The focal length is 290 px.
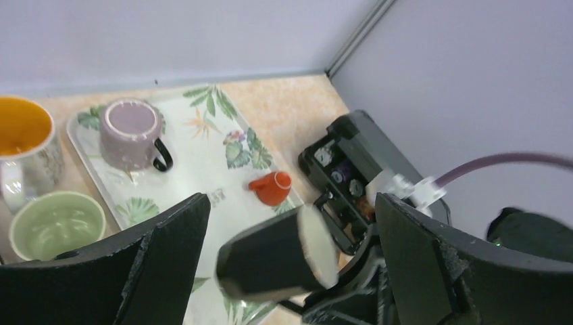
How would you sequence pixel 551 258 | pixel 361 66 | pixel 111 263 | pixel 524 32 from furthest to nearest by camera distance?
pixel 361 66 → pixel 524 32 → pixel 551 258 → pixel 111 263

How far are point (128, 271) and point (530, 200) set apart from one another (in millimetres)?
824

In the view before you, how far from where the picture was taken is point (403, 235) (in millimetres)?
111

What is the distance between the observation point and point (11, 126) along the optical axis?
1.201 feet

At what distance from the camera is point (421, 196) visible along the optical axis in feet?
0.792

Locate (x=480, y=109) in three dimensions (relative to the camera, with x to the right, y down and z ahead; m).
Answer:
(0.445, -0.125, 0.679)

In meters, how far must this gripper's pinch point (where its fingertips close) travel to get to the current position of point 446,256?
0.081

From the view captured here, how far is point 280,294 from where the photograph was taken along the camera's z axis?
0.885 ft

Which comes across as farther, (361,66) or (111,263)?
(361,66)

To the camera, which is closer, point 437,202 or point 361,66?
point 437,202

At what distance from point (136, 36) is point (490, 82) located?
734mm

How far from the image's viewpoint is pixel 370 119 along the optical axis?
27.71 inches

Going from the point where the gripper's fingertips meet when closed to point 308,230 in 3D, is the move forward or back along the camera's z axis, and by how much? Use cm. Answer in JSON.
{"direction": "forward", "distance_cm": 11.8}

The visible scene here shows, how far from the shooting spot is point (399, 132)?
84.7 centimetres

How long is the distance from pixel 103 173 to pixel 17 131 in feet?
0.385

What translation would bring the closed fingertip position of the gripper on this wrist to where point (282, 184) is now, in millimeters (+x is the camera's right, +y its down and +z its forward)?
(-17, 22, 399)

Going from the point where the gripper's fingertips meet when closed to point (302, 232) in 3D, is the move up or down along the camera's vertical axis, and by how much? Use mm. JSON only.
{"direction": "down", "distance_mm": 42}

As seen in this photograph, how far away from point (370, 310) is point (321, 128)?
0.548m

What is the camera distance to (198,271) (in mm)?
456

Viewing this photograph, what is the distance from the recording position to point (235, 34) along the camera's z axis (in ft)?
2.023

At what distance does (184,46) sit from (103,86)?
17.1 centimetres

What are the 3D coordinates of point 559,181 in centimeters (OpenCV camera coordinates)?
(56.4, 3.9, 60.7)

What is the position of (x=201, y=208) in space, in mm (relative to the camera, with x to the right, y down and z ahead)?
(-42, 22, 137)

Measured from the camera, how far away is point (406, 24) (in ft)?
2.476

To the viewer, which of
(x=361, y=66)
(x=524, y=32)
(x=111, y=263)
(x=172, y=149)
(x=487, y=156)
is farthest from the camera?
(x=361, y=66)

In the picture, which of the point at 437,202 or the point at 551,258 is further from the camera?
the point at 437,202

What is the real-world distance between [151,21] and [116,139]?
0.716 ft
